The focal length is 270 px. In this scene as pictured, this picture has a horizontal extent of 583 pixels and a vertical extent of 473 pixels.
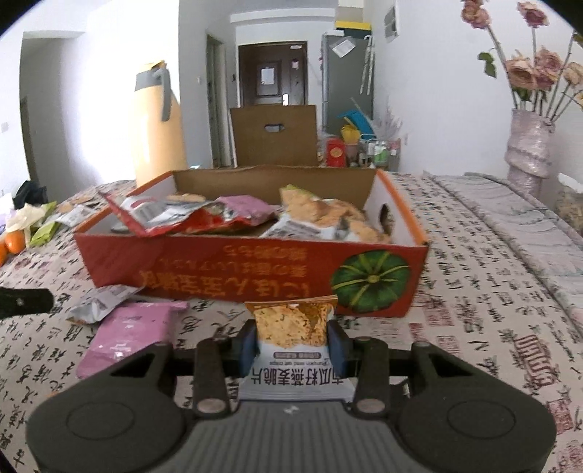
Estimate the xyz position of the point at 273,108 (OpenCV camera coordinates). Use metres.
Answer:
(-0.087, -0.695, 1.076)

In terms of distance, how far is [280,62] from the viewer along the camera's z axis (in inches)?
146.99

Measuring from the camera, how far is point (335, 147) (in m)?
1.786

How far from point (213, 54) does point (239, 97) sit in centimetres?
114.6

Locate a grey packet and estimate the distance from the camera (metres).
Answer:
[98,306], 0.184 metres

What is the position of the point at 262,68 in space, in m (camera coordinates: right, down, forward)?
(-0.520, -3.368, 3.799)

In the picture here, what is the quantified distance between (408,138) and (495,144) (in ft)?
3.340

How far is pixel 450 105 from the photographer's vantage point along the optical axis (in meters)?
0.968

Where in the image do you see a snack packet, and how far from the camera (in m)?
(292,346), 0.125 m

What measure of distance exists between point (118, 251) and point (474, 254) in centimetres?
40.1

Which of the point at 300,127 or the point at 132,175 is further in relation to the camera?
the point at 132,175

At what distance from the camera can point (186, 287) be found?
22.1 centimetres

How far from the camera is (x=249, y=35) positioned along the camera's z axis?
340.3 centimetres

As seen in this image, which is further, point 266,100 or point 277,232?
point 266,100

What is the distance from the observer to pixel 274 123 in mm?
1094

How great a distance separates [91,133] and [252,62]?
2.945 metres

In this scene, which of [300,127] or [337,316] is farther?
[300,127]

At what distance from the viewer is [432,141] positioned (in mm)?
1243

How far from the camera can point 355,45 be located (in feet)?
7.148
